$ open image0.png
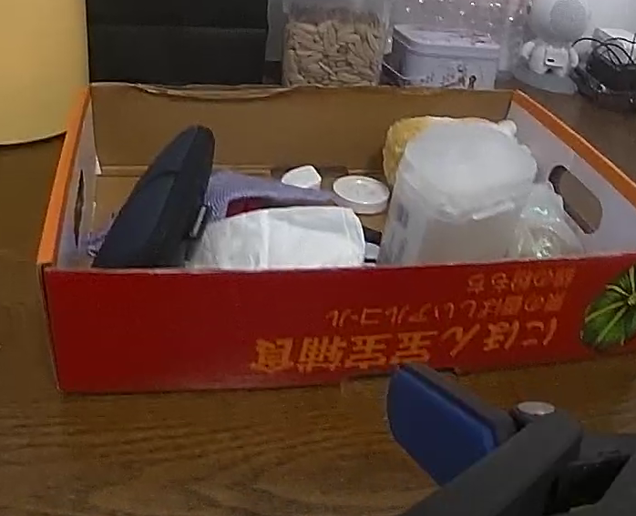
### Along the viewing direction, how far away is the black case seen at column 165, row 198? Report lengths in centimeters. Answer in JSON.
{"value_cm": 31.9}

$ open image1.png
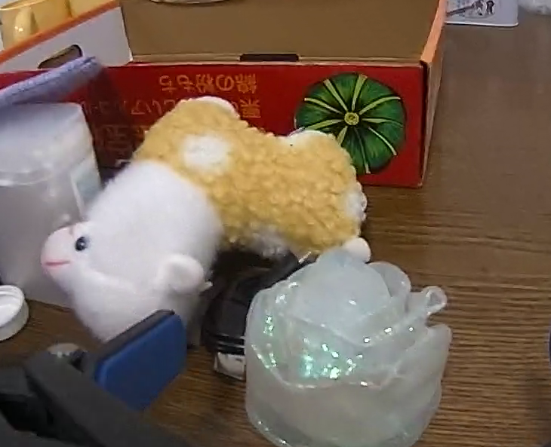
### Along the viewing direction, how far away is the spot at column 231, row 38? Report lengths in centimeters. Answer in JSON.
{"value_cm": 51.6}

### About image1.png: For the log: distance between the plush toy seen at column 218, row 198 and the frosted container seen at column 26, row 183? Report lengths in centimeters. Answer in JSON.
{"value_cm": 7.8}

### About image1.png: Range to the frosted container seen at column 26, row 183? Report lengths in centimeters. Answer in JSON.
{"value_cm": 20.6}

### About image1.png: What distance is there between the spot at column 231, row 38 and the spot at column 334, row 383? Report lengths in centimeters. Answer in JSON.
{"value_cm": 44.3}

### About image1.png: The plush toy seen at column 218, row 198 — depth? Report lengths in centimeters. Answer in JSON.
{"value_cm": 21.8}

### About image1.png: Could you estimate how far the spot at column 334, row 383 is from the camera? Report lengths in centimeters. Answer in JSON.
{"value_cm": 13.3}

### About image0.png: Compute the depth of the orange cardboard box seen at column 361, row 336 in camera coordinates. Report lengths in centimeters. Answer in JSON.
{"value_cm": 29.9}

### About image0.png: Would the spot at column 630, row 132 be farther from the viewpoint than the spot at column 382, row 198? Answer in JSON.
{"value": true}

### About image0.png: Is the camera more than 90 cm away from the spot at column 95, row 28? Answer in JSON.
{"value": false}

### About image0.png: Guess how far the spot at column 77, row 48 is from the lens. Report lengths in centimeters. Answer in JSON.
{"value_cm": 51.1}

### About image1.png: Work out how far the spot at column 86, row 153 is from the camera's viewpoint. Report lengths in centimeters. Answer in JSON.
{"value_cm": 22.2}

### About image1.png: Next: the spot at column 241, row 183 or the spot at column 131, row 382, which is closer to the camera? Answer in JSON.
{"value": "spot at column 131, row 382"}

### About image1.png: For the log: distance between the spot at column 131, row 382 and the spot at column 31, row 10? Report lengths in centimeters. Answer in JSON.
{"value_cm": 61.2}

